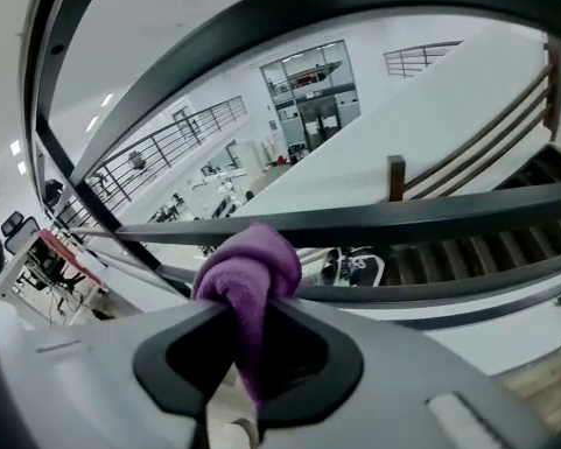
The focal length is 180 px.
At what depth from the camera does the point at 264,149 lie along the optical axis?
790.5 centimetres

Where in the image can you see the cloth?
[251, 271]

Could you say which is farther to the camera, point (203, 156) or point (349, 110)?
point (349, 110)

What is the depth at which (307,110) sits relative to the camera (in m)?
6.576

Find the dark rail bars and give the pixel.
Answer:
[401,223]

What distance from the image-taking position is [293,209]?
7.031 ft

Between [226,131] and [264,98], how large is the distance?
2.776 m

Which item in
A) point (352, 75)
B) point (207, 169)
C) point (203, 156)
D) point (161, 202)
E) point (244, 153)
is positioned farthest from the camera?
point (207, 169)

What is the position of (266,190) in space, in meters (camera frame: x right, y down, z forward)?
(-0.162, -0.402, 2.060)

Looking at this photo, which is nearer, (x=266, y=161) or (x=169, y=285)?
(x=169, y=285)

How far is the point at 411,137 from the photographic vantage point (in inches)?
49.24

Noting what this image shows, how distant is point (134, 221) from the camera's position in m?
2.429

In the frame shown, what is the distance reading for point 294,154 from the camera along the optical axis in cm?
784.6

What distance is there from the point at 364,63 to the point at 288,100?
131.72 inches

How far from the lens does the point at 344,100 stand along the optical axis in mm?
6023

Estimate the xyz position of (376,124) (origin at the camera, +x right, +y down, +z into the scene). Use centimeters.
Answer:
(82.4, -80.8, 127.0)

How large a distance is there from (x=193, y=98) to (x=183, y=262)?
5469 millimetres

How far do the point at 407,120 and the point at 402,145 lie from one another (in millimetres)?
217

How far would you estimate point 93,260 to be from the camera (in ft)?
4.384
